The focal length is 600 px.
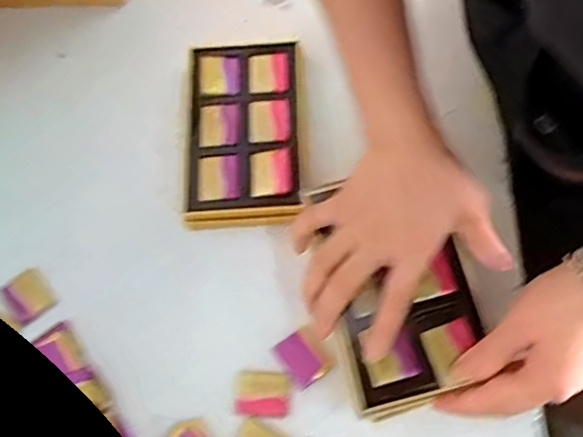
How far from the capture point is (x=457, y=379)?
1.279ft

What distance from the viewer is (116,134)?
0.608 meters

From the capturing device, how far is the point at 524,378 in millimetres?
364

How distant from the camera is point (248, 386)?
46.4 centimetres

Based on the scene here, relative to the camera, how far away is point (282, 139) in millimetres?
512

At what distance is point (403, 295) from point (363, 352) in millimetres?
48

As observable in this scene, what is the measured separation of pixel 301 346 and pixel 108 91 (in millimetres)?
321

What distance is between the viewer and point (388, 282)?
1.315 ft

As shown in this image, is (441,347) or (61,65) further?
(61,65)

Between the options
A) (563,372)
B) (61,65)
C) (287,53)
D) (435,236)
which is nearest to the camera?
(563,372)

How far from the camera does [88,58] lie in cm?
60.5

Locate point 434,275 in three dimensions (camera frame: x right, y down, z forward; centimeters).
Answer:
(10.1, 4.0, 41.7)

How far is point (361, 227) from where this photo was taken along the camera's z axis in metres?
0.403

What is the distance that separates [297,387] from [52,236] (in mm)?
324

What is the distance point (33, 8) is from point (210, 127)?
254 mm

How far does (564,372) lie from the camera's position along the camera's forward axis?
0.349 metres

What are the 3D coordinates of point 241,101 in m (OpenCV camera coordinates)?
(-0.043, -0.102, 0.524)

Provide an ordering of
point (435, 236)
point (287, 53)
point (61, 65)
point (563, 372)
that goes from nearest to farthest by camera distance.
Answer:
point (563, 372) → point (435, 236) → point (287, 53) → point (61, 65)

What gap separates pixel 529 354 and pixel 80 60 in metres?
0.492

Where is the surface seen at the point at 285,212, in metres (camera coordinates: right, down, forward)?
(-0.004, -0.005, 0.492)

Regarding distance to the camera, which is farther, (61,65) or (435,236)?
(61,65)

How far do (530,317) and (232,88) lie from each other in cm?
31.8

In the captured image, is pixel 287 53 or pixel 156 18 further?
pixel 156 18
